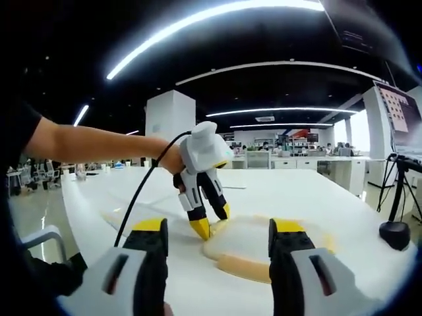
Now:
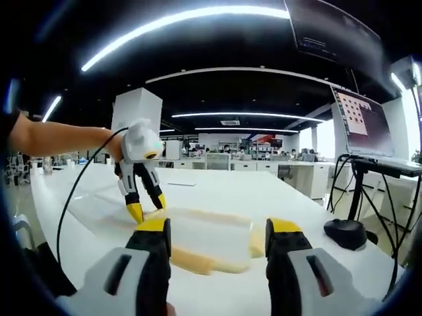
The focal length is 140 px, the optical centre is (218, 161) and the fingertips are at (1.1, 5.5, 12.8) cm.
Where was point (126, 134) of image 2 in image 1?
[186, 141]
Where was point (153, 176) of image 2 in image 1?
[216, 185]
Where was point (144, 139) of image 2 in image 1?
[214, 147]
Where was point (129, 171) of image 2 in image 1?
[193, 183]
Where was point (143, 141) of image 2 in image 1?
[213, 150]
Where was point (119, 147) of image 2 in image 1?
[177, 155]
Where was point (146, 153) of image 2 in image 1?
[217, 162]
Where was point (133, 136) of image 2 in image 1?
[200, 144]
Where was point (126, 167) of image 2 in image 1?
[189, 178]
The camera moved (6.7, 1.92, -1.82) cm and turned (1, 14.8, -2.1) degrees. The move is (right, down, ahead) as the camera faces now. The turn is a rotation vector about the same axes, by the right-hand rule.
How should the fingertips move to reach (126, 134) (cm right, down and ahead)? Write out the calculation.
Same point in image 1: (186, 141)
Lens distortion: too large to triangulate
Depth ~ 21.2 cm
Right of the camera ~ -16.8 cm
Down from the camera ~ -4.8 cm
Offset = (right, down, depth) - fingertips = (-16.8, -4.8, 21.2) - (1.1, 5.5, 12.8) = (-17.9, -10.3, 8.4) cm
Would the fingertips close on that exact spot? no
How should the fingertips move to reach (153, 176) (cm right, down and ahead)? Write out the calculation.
Same point in image 1: (216, 185)
Lens distortion: too large to triangulate
Depth ~ 29.0 cm
Right of the camera ~ -14.6 cm
Down from the camera ~ 3.5 cm
Offset = (right, down, depth) - fingertips = (-14.6, 3.5, 29.0) - (1.1, 5.5, 12.8) = (-15.7, -2.0, 16.2) cm
Would the fingertips close on that exact spot? no
